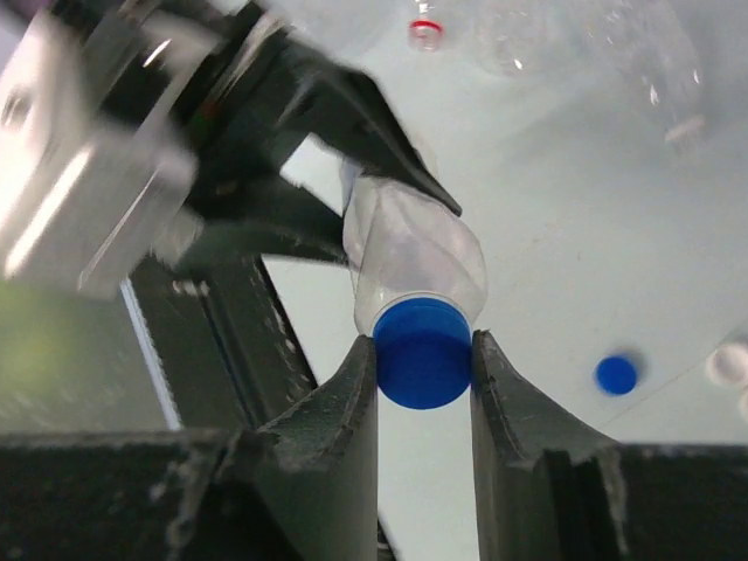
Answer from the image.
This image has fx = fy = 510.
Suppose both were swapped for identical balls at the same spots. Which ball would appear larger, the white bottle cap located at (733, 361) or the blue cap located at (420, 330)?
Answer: the blue cap
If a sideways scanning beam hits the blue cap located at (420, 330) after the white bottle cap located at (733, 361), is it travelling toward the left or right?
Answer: left
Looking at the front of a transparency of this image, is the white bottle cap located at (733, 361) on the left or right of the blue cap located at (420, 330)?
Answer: right
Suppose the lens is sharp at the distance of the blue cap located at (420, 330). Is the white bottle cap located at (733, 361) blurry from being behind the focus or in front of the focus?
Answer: behind the focus
